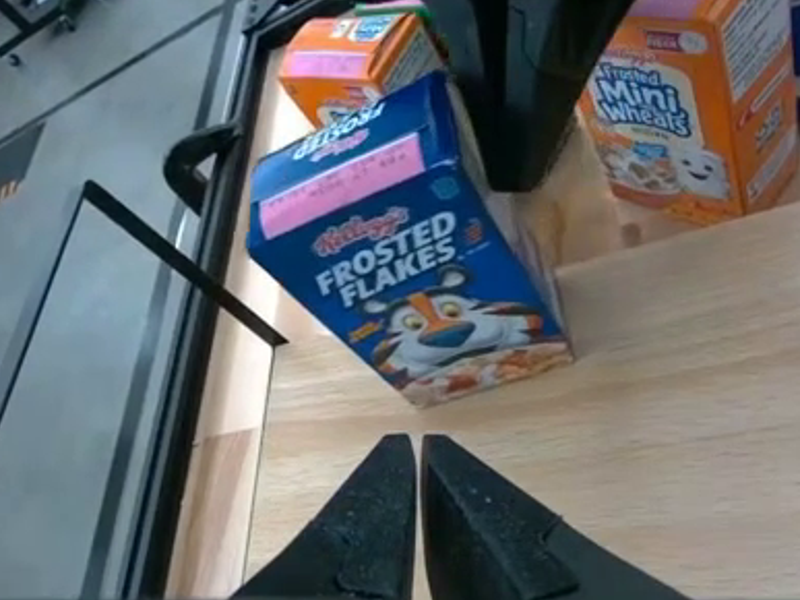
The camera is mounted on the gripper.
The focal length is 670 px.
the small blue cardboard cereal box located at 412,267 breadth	7cm
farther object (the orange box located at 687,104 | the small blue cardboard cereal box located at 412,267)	the orange box
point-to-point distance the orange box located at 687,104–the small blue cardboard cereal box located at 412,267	13cm
